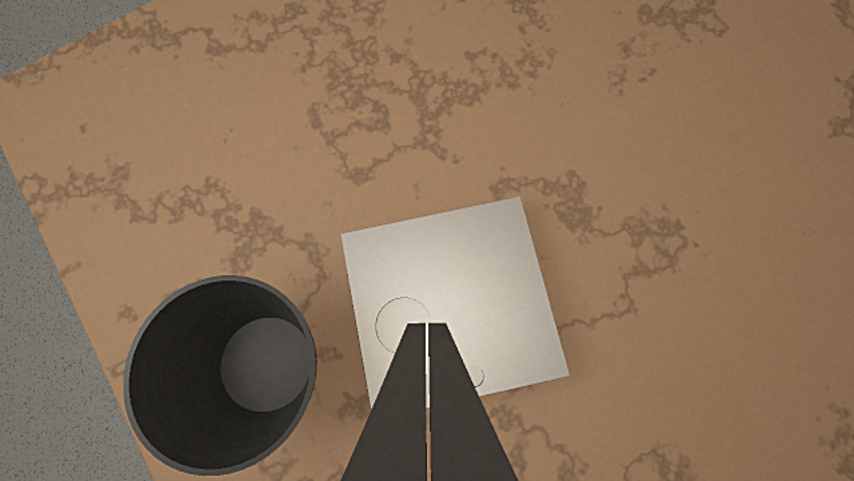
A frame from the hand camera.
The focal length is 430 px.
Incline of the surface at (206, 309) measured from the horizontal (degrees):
75
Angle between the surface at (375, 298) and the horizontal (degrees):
0
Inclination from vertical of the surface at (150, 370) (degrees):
13
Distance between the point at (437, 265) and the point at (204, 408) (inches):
6.4
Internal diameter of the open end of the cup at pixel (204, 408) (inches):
3.6
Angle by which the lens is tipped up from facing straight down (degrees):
13
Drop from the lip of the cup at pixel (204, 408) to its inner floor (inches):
2.5
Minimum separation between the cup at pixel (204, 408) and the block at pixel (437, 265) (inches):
1.0
